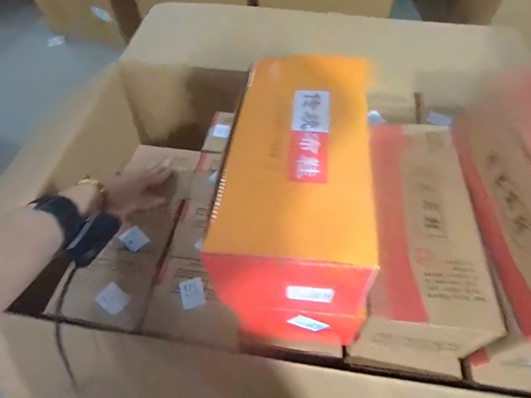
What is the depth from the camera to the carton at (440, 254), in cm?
45.2
